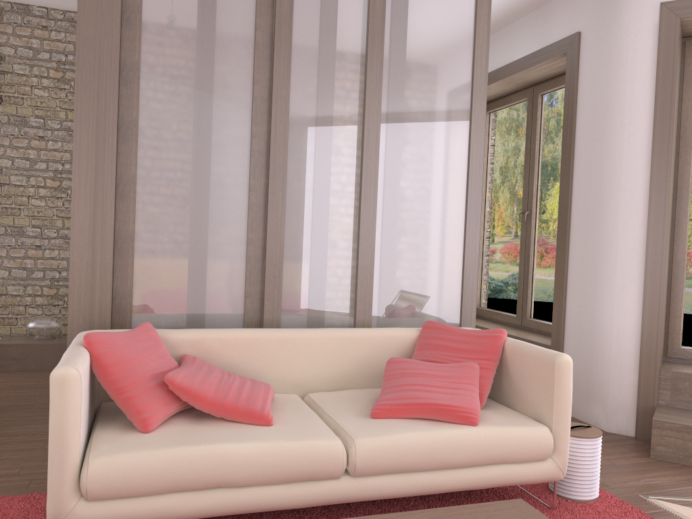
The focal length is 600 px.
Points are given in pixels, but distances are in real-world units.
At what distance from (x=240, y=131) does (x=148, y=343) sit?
1303 millimetres

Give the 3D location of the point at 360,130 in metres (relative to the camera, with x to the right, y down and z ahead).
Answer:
(0.09, -0.76, 3.53)

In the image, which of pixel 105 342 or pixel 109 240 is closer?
pixel 105 342

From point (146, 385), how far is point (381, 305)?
1515 mm

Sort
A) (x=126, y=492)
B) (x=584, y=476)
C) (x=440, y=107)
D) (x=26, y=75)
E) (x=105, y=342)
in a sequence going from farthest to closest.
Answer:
(x=26, y=75) → (x=440, y=107) → (x=584, y=476) → (x=105, y=342) → (x=126, y=492)

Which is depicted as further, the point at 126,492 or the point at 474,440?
the point at 474,440

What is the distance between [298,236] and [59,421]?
1696mm

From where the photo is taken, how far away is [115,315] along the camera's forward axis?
317cm

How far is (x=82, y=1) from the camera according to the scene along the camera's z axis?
9.72ft

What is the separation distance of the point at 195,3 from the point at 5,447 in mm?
2665

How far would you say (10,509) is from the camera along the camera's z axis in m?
2.57

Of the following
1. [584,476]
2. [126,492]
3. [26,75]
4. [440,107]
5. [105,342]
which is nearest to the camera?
[126,492]

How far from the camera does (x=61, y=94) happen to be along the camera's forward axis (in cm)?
552

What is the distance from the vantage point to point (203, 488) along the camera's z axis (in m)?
2.24

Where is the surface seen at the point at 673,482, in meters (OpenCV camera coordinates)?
(1.78, 1.21, 3.26)

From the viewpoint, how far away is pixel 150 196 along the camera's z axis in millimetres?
3213

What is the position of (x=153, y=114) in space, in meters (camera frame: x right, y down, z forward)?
(-1.03, -0.77, 3.20)

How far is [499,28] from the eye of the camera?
5499 mm

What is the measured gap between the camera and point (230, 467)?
2244 mm

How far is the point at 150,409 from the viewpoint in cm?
241

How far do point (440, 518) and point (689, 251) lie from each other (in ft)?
10.7

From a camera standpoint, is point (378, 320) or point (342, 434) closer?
point (342, 434)

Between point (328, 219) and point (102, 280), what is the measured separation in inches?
49.8
